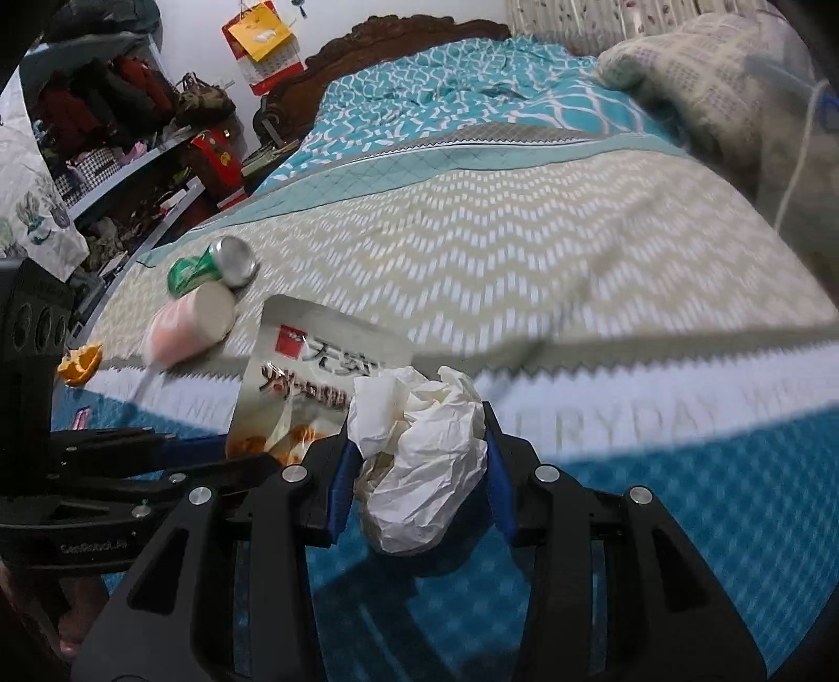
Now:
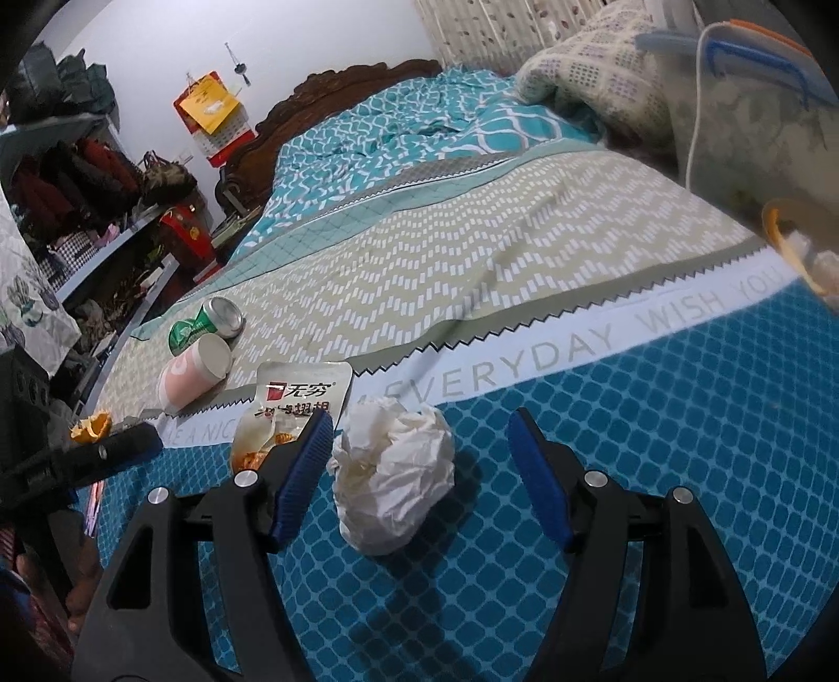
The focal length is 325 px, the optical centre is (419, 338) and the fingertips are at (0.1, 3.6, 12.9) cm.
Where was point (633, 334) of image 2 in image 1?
[736, 415]
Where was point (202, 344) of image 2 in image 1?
[200, 296]
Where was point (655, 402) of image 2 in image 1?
[743, 505]
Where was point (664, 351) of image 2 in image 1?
[762, 445]
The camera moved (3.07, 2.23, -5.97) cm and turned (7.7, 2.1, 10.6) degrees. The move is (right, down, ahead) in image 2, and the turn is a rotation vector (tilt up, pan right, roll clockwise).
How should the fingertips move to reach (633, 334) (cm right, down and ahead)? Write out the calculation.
In image 1: (736, 415)
Lens distortion: too large to triangulate
Depth ≈ 15.4 cm
Right of the camera ≈ 12.0 cm
Down from the camera ≈ -0.2 cm
From the fingertips = (right, down, depth) - fingertips = (12.0, -0.2, 15.4) - (0.1, 3.6, 12.9) = (11.9, -3.8, 2.5) cm
Between the fingers? no
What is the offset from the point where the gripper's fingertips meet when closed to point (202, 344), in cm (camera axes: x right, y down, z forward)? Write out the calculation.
In image 1: (200, 296)
Lens distortion: large, but it mostly cancels out here
With the camera's turn undone = (200, 296) rotated by (-7.7, -2.1, -10.6) degrees = (182, 382)
Disparity in y = 382 - 344 = 38 px
Pixels from centre = 382 - 338 = 44 px
Depth = (focal length · move down - pixels from centre · move ahead) / disparity = (325 · 2.23 - 44 · (-5.97)) / 38 = (724.75 - (-262.68)) / 38 = 987.43 / 38 = 26.0 cm
Right of the camera ≈ -20.8 cm
Down from the camera ≈ 0.7 cm
From the fingertips = (right, down, depth) - fingertips = (-20.8, 0.7, 26.0) - (0.1, 3.6, 12.9) = (-20.9, -2.9, 13.1) cm
Between the fingers? no
